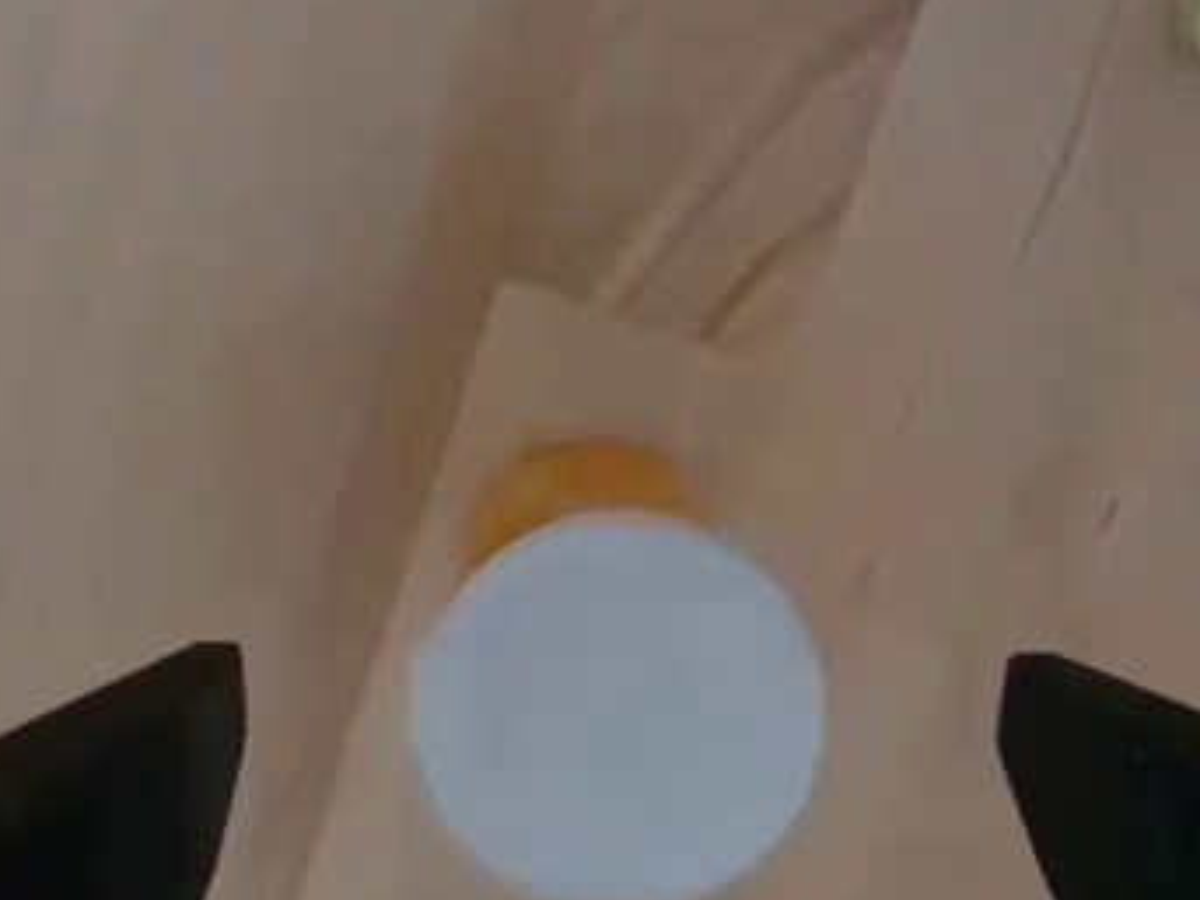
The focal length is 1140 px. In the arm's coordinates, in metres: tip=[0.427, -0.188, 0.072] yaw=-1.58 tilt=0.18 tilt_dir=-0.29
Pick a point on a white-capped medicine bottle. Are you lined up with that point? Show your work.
White-capped medicine bottle: at (620, 709)
Spot straight below the gripper: (629, 675)
Gap right in the image ≈ -0.001 m
Gap up in the image ≈ -0.004 m
Image right, in the arm's axes = (cos(yaw), sin(yaw)) = (cos(-1.58), sin(-1.58)) = (-0.009, -1.000)
Image up, in the arm's axes = (-sin(yaw), cos(yaw)) = (1.000, -0.009)
Move = gap right × image right + gap up × image up = -0.001 × (-0.009, -1.000) + (-0.004) × (1.000, -0.009) = (-0.004, 0.001) m
Target = tip + move = (0.427, -0.188) + (-0.004, 0.001) = (0.423, -0.187) m
Length of the move = √((-0.004)² + 0.001²) = 0.004 m
Lined up (within 0.02 m)? 0.004 < 0.02, so yes
